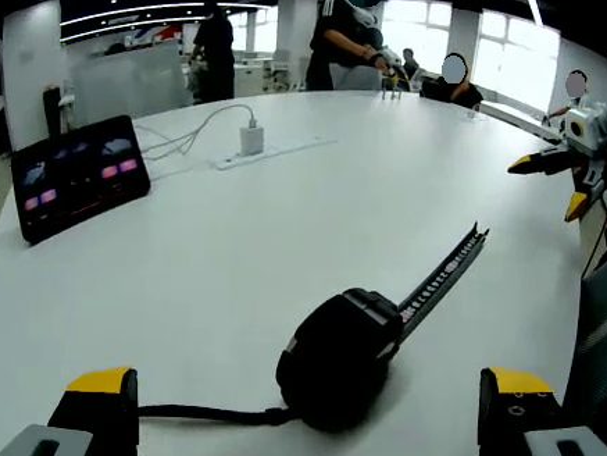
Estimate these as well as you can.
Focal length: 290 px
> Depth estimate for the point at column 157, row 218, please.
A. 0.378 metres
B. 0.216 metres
A. 0.378 metres
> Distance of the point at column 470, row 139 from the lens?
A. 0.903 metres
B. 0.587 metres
A. 0.903 metres
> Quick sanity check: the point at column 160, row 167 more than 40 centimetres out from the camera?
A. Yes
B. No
A. Yes
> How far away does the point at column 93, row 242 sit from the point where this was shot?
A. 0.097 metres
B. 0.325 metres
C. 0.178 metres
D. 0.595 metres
B. 0.325 metres
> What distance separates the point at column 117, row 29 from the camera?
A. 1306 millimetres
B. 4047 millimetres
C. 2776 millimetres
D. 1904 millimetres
B. 4047 millimetres
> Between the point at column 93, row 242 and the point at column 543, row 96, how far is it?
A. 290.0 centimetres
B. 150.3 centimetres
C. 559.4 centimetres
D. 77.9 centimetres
C. 559.4 centimetres
